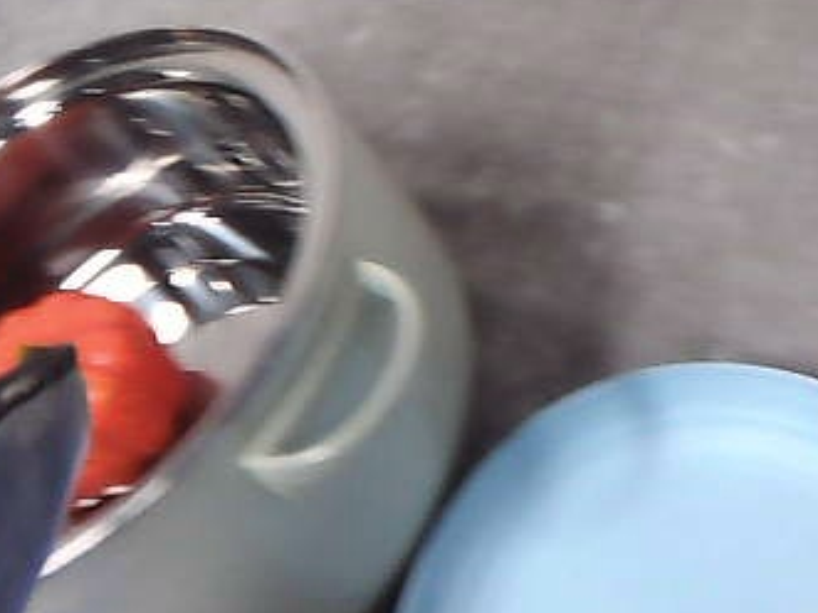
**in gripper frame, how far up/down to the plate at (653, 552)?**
down: 19 cm

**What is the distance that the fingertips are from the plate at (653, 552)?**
27 cm

